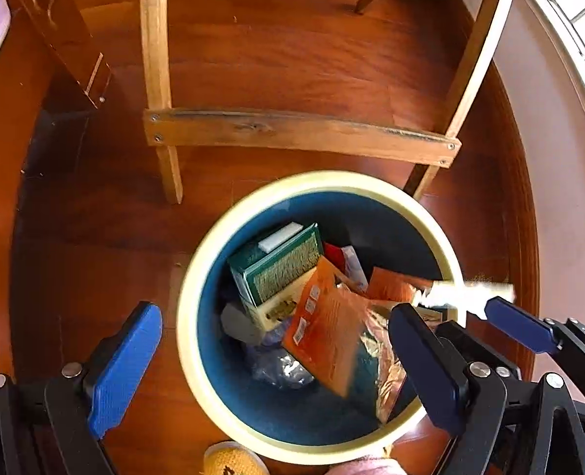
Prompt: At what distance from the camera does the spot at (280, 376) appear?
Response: Estimated at 0.344 metres.

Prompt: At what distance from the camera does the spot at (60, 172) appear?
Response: Estimated at 0.441 metres.

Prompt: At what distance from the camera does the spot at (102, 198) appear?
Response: Estimated at 0.458 metres.

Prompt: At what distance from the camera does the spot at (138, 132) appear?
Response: Estimated at 0.487 metres.

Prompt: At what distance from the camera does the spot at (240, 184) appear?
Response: Estimated at 0.513 metres.

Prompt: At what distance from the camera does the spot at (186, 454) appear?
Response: Estimated at 0.422 metres.

